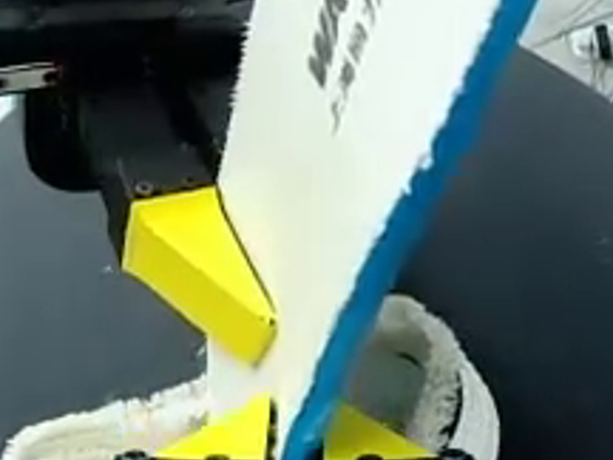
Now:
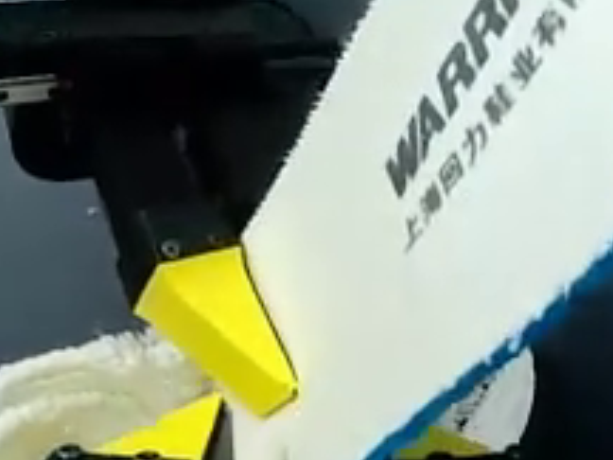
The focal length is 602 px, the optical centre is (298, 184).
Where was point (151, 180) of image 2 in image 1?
moved
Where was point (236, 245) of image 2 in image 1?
moved
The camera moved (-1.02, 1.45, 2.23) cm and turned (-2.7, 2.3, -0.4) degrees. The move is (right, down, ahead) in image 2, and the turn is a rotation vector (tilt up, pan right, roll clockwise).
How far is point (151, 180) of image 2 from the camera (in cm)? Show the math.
Same point in image 1: it moved, so can't triangulate
Depth ≈ 14.0 cm
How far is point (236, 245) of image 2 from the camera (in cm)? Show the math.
Same point in image 1: it moved, so can't triangulate
Depth ≈ 13.3 cm
